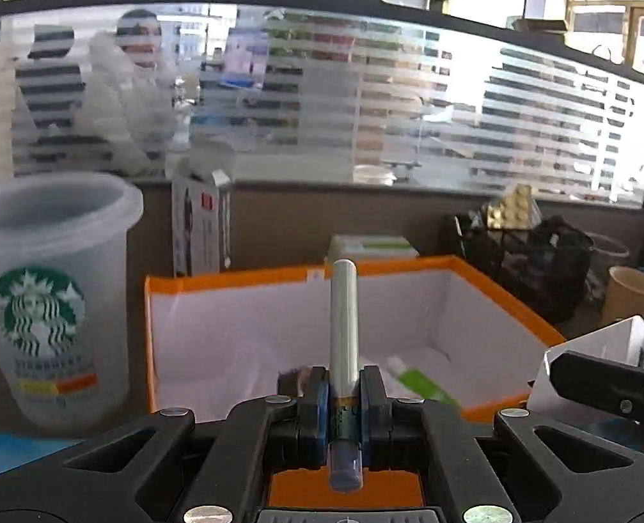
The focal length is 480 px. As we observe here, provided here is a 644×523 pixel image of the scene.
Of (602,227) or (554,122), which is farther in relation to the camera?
(602,227)

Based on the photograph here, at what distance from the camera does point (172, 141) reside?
50.5cm

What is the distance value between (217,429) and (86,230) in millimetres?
227

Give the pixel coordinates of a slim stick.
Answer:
(341, 325)

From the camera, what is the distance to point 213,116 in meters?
0.503

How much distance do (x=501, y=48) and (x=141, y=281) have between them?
0.524 meters

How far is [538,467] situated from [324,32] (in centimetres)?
50.6

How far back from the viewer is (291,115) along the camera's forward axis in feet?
1.697

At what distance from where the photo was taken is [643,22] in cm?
360.6

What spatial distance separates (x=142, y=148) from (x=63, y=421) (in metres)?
0.308

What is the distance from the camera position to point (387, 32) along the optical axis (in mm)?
494

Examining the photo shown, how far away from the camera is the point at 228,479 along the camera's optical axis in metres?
0.068

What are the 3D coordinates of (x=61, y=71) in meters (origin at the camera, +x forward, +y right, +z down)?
(0.445, -0.293, -0.210)

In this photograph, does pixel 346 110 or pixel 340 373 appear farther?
pixel 346 110

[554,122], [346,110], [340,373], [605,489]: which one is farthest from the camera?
[554,122]

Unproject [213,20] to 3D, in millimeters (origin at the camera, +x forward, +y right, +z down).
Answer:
(457, -119, -258)

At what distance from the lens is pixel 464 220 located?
573mm

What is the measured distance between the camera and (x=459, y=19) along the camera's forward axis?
497 mm
